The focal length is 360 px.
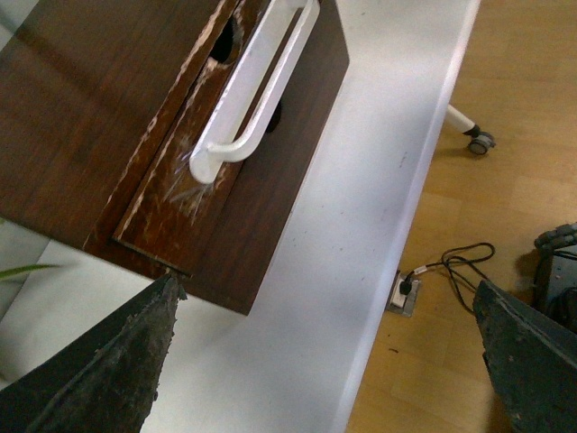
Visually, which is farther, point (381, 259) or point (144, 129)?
point (381, 259)

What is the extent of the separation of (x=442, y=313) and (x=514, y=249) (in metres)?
0.273

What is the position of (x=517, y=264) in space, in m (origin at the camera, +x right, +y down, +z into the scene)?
(0.637, 0.120, 0.988)

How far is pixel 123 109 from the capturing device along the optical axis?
23.5 centimetres

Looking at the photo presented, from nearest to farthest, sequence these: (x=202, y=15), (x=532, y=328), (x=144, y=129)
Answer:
1. (x=532, y=328)
2. (x=144, y=129)
3. (x=202, y=15)

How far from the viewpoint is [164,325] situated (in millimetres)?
90

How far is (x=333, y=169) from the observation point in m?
0.415

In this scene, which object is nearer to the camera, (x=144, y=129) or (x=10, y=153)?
(x=144, y=129)

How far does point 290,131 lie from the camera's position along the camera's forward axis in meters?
0.363

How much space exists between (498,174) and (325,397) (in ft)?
3.431

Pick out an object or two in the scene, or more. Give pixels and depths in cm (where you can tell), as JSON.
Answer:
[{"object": "black cable", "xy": [406, 289]}, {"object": "castor wheel", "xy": [480, 141], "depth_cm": 110.7}]

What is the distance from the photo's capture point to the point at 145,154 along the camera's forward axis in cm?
21.8

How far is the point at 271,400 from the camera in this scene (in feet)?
1.094

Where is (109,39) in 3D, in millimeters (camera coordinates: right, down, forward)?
(-141, -144, 282)

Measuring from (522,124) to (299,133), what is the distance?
42.85 inches

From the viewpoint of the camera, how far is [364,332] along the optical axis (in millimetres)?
330

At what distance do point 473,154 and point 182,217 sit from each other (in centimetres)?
114.9

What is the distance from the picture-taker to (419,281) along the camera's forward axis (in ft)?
3.426
